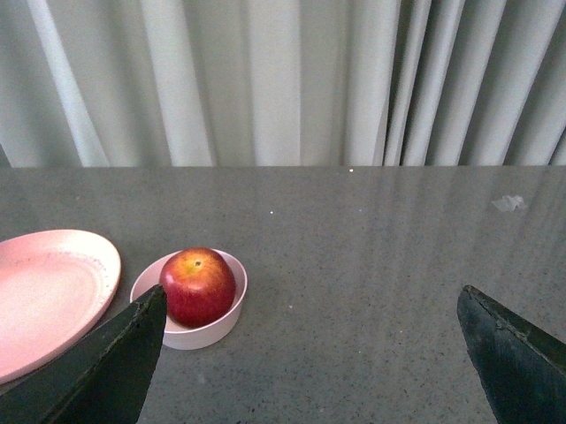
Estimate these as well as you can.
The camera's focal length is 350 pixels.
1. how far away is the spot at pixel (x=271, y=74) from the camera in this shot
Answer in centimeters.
60.8
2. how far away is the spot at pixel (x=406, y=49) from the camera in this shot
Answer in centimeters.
56.6
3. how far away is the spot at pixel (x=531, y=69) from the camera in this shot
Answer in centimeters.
57.5
